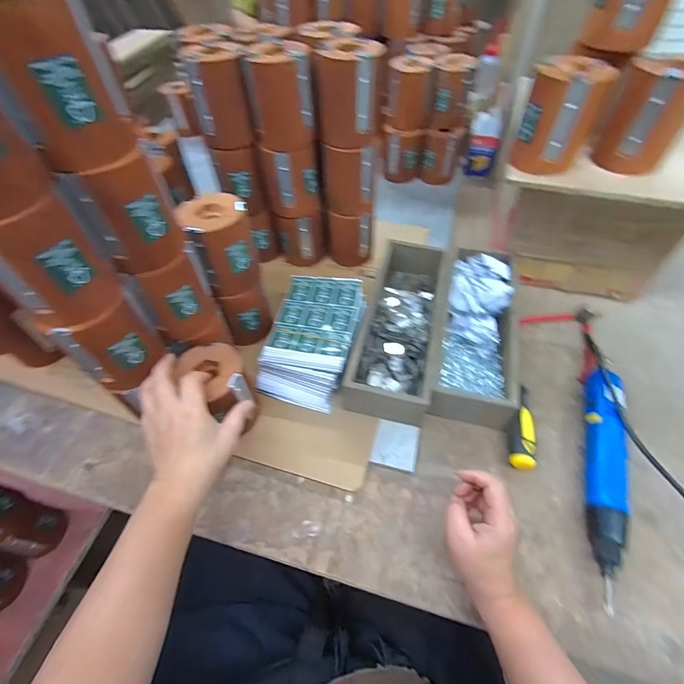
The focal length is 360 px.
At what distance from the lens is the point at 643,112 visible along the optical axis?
0.393 meters

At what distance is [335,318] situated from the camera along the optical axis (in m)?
0.497

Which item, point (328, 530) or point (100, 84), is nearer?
point (100, 84)

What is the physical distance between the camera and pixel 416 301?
22.71 inches

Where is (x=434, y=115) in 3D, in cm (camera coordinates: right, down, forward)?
(17.9, -44.1, 70.8)

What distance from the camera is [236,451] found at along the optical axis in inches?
17.40

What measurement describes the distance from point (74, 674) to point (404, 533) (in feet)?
0.960

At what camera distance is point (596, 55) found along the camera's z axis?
0.420m

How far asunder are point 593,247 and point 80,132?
0.657 meters

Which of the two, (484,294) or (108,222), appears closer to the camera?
(108,222)

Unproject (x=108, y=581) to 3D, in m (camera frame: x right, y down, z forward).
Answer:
(-0.179, 0.183, 0.279)

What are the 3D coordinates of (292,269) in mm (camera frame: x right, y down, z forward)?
(-89, -130, 650)

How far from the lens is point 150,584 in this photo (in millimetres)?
287

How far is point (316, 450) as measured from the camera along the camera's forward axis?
1.495 ft

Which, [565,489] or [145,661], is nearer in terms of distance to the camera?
[145,661]

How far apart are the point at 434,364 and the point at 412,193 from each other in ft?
1.703

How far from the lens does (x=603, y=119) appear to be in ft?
1.376

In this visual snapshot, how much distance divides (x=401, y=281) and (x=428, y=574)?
0.414m

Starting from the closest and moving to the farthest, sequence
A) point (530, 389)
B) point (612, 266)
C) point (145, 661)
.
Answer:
point (145, 661)
point (530, 389)
point (612, 266)

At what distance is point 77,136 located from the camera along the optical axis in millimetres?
273

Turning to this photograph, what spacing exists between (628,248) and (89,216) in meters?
0.679

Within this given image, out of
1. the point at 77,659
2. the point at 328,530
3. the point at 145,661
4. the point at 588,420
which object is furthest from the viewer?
the point at 588,420

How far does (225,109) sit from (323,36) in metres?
0.155
